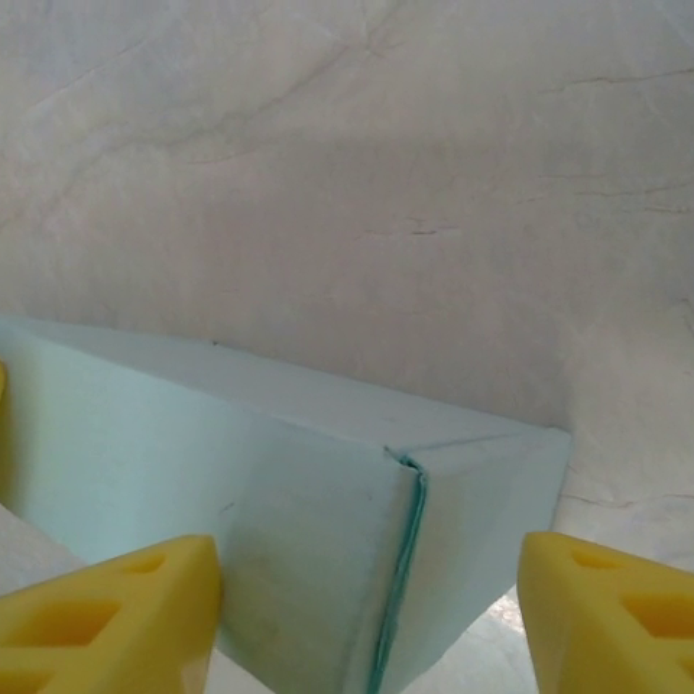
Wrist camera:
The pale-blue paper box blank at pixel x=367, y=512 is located 0.7 inches from the end effector's fingertips.
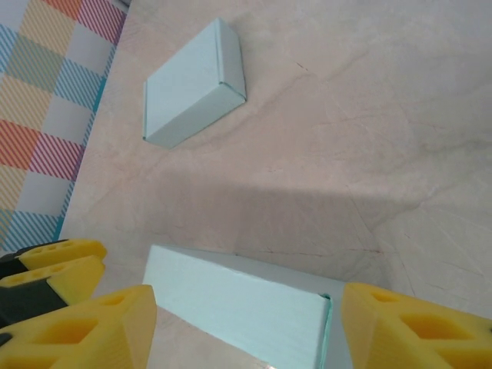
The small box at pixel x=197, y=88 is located 12.0 inches from the end effector's fingertips.
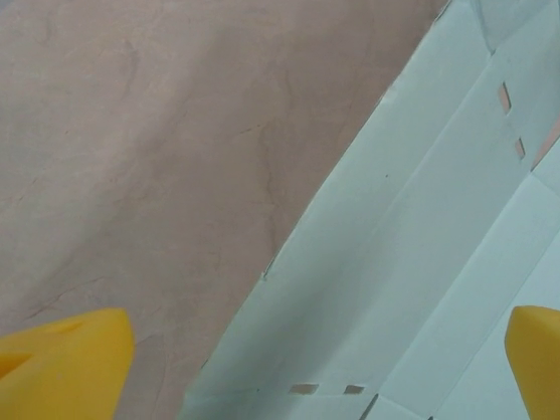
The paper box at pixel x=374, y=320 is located 3.5 inches from the end effector's fingertips.
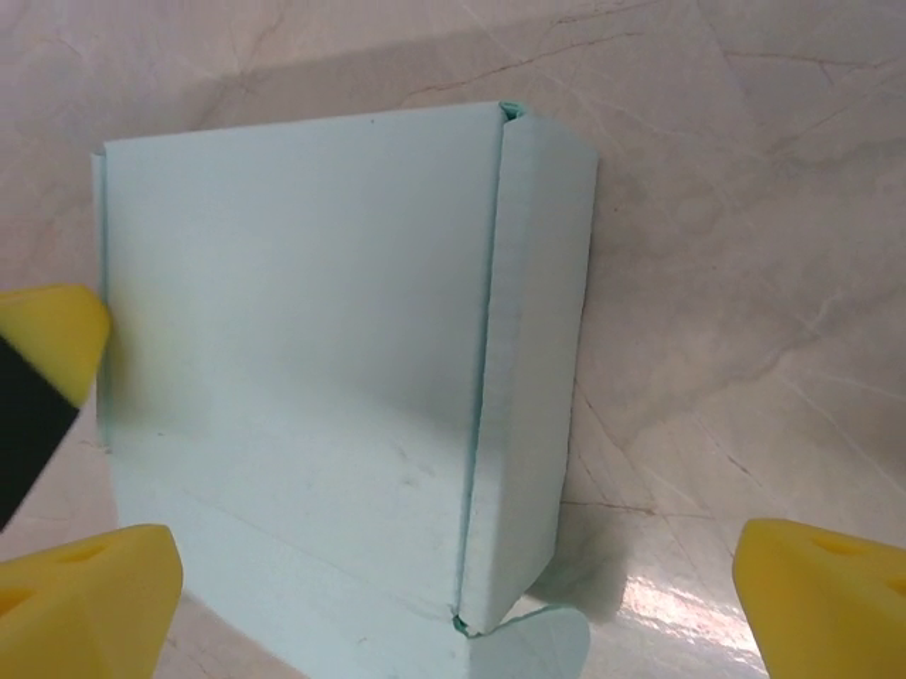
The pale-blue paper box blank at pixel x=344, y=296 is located 2.3 inches from the end effector's fingertips.
